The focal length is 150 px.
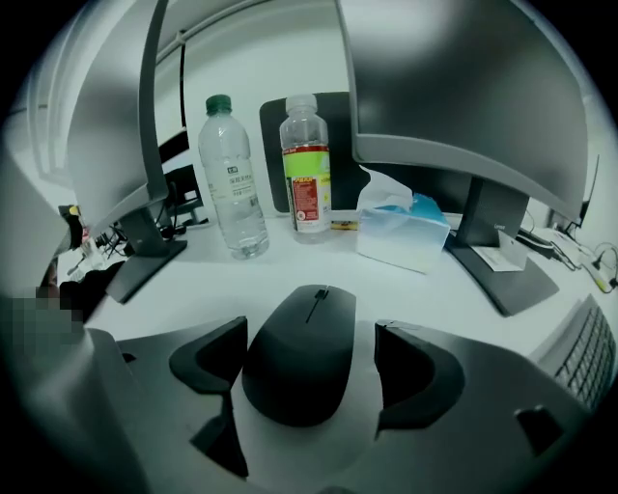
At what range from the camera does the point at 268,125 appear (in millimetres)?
225

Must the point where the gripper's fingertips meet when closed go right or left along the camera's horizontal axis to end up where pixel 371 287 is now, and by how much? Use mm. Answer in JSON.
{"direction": "right", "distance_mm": 71}

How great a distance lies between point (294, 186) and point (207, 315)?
0.599ft

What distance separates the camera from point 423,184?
0.220 meters

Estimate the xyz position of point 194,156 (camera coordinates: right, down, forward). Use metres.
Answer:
(-0.389, -0.309, 0.371)

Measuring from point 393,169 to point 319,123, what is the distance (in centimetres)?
16.9

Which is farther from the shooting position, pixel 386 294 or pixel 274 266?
pixel 274 266

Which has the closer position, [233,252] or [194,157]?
[233,252]

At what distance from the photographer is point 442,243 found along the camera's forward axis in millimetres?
117

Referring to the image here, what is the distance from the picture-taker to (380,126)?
66 mm

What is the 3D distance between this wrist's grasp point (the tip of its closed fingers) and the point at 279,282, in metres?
0.064

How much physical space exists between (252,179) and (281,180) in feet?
0.406

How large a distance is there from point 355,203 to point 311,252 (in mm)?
157

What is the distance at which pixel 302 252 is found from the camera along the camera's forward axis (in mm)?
209

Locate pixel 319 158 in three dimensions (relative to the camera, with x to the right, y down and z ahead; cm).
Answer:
(1.2, -10.9, 16.2)

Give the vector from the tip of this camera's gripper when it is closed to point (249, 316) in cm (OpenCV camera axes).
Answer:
(-5.0, 1.3, 1.9)

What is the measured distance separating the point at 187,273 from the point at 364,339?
10.03 inches

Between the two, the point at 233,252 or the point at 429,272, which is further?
the point at 233,252

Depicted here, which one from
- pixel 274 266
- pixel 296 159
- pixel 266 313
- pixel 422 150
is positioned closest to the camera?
pixel 422 150

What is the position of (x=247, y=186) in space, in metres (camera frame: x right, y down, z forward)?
(-0.075, -0.075, 0.163)

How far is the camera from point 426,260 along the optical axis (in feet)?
0.445

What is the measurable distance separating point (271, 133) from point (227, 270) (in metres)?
0.259

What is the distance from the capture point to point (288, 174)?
0.177 meters

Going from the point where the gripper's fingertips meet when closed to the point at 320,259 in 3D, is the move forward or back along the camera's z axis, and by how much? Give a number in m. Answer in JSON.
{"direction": "forward", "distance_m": 0.085}

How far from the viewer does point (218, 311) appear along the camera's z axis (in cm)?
13.2

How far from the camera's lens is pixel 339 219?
0.926 ft

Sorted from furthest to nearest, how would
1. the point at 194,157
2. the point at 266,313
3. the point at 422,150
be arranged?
the point at 194,157
the point at 266,313
the point at 422,150
